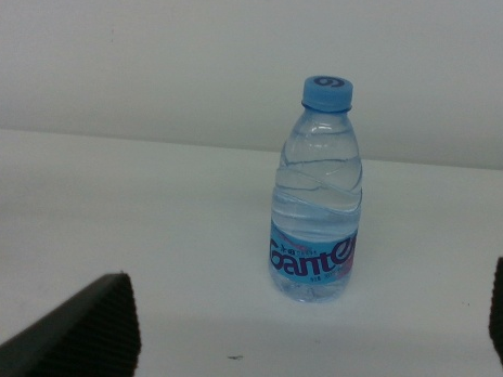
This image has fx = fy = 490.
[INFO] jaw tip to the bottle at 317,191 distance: 21.2 cm
